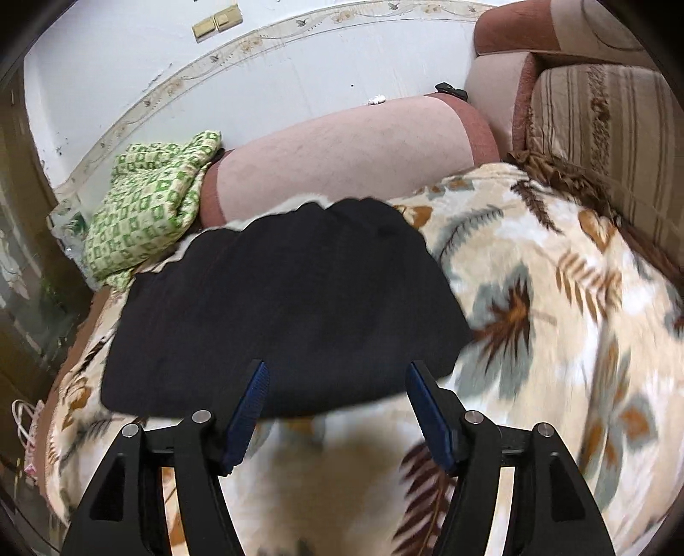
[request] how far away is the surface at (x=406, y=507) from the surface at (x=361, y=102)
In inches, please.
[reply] 36.8in
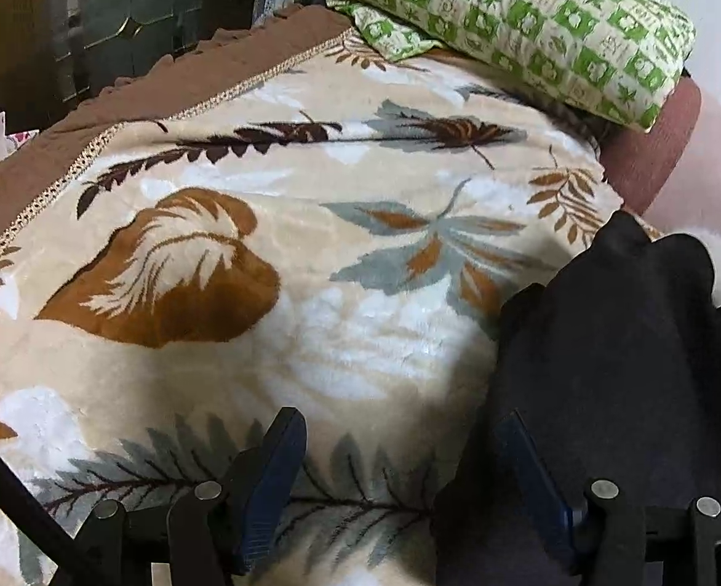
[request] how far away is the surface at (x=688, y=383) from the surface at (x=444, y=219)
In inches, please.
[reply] 8.0in
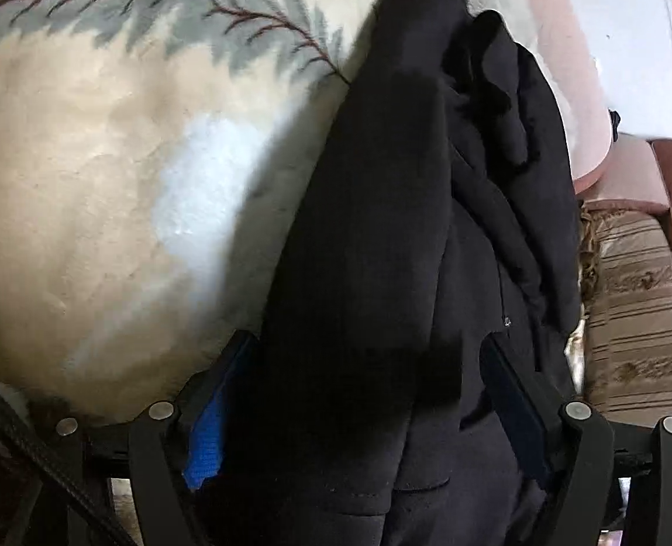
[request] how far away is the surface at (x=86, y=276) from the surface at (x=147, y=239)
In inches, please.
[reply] 0.8in
